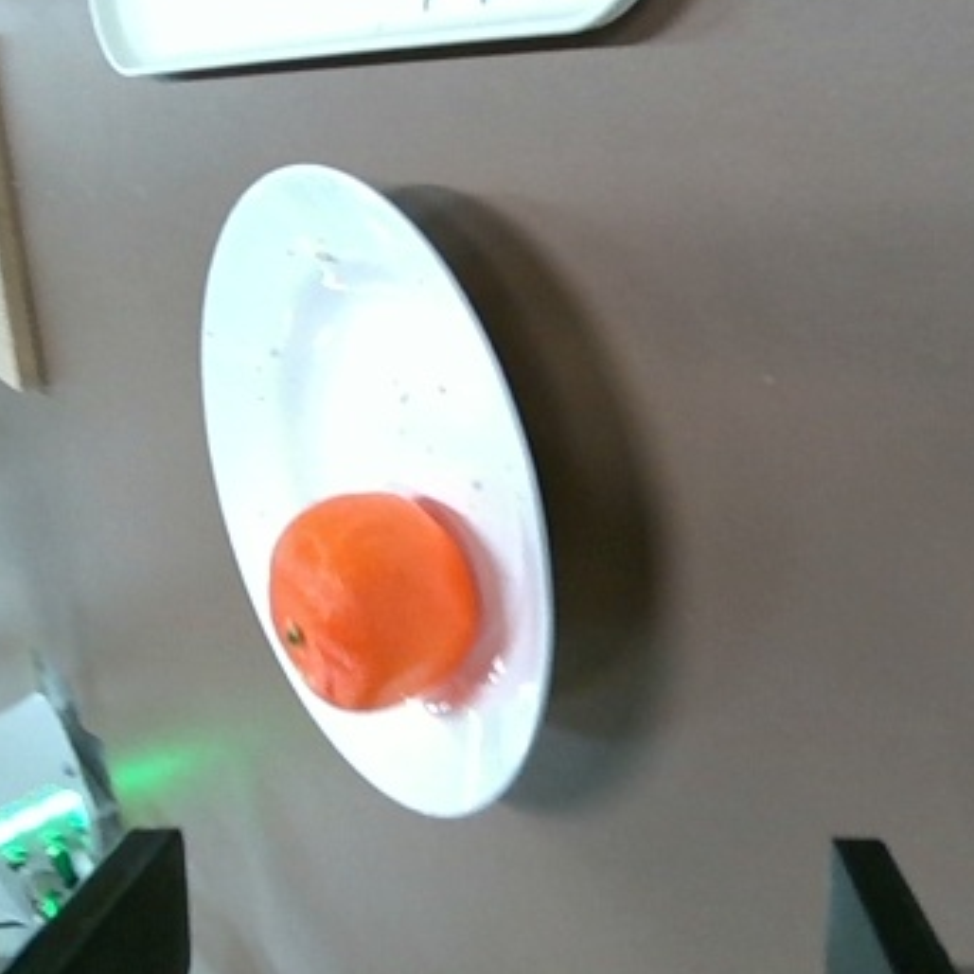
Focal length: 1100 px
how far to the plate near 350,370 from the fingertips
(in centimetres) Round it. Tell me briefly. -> Around 28 centimetres, I'd say.
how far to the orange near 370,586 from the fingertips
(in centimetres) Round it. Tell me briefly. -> Around 20 centimetres, I'd say.
